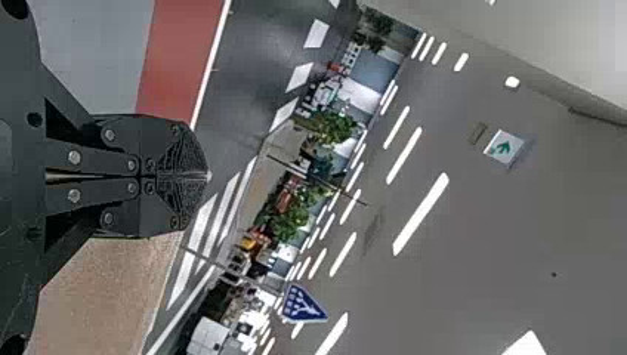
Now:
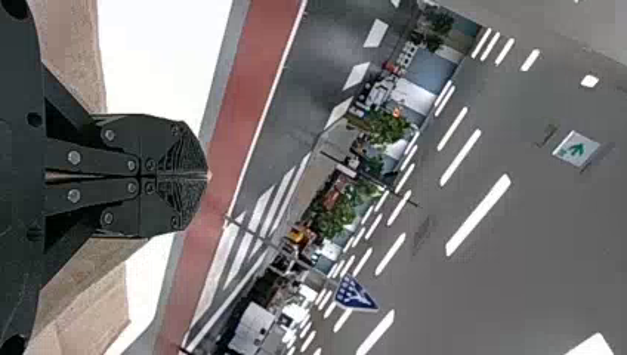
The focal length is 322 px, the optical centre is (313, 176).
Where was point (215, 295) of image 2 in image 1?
[157, 317]
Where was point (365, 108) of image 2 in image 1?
[312, 109]
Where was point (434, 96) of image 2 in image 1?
[379, 96]
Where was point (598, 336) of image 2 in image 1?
[531, 334]
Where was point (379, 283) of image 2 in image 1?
[333, 285]
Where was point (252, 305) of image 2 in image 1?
[203, 320]
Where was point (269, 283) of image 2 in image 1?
[222, 293]
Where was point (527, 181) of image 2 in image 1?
[462, 179]
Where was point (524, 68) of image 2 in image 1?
[456, 69]
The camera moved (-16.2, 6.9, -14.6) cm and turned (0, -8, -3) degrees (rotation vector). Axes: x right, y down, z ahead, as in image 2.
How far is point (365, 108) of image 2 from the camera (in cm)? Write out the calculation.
In image 1: (312, 109)
Lens distortion: small
Corrected for the turn = (312, 109) rotated by (0, 8, 3) degrees = (361, 110)
Disparity in x = 361 − 365 = -4 px, too small to triangulate
Depth ≈ 919.2 cm
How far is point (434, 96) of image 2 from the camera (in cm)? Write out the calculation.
In image 1: (379, 96)
Lens distortion: small
Corrected for the turn = (379, 96) rotated by (0, 8, 3) degrees = (432, 98)
Disparity in x = 432 − 434 = -2 px, too small to triangulate
Depth ≈ 1391.0 cm
